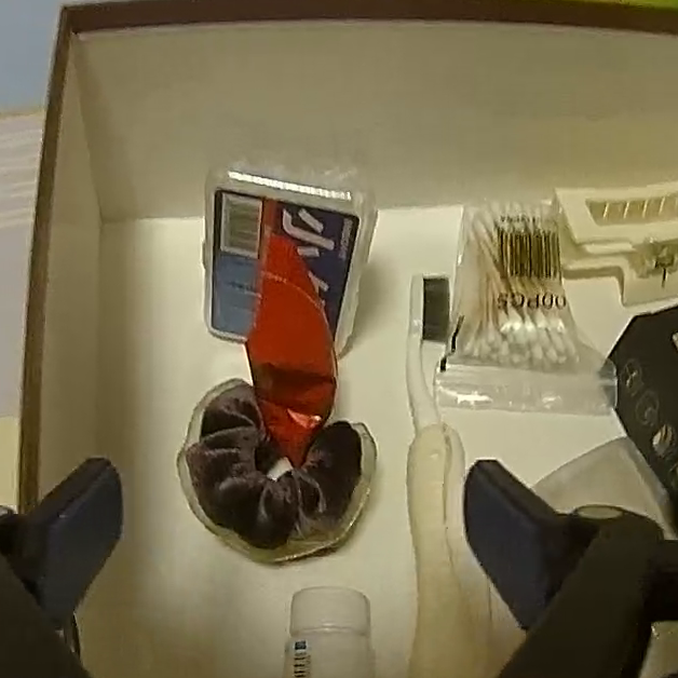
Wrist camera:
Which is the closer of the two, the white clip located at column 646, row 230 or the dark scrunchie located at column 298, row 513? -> dark scrunchie
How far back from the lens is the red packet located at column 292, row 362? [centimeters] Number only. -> 24.3
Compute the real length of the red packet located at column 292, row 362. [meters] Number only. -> 0.076
